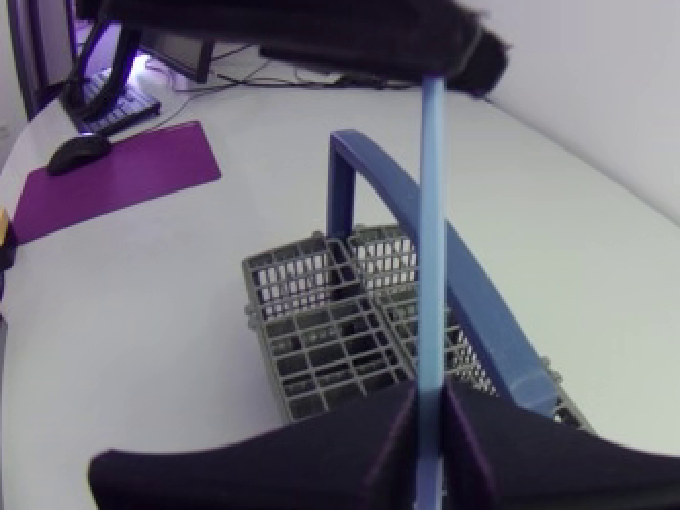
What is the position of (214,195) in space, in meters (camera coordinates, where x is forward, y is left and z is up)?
(0.622, 0.175, 0.080)

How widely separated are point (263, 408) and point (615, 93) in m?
0.67

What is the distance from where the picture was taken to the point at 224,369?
1.308 ft

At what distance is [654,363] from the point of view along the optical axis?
0.37 meters

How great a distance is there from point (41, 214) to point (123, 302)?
291 mm

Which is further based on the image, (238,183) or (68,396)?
(238,183)

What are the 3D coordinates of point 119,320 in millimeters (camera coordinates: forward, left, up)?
(446, 233, -65)

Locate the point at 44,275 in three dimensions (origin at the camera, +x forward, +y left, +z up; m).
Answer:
(0.505, 0.381, -0.022)

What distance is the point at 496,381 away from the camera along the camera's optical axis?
0.14 meters

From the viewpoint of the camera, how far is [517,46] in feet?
2.57

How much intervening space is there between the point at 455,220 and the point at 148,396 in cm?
40.3

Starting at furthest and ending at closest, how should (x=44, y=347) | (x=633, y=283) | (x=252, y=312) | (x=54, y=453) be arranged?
(x=633, y=283), (x=44, y=347), (x=54, y=453), (x=252, y=312)

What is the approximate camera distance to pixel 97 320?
446 mm

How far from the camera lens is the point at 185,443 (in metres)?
0.34

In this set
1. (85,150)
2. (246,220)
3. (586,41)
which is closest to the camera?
(246,220)

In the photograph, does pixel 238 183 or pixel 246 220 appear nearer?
pixel 246 220

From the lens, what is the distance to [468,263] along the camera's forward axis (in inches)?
6.58

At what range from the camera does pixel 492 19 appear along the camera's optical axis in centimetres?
82.1

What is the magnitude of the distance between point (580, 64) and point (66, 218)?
839 millimetres

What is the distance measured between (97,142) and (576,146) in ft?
2.76

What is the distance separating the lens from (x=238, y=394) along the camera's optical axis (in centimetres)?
37.8

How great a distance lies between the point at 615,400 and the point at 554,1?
669 millimetres

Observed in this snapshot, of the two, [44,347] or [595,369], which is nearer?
[595,369]
